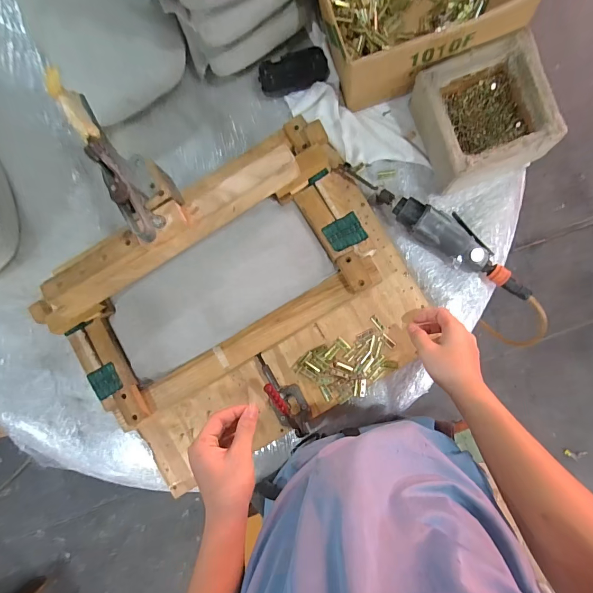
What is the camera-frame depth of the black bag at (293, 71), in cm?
59.6
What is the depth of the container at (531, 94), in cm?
54.3
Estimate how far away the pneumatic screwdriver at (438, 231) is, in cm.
57.4
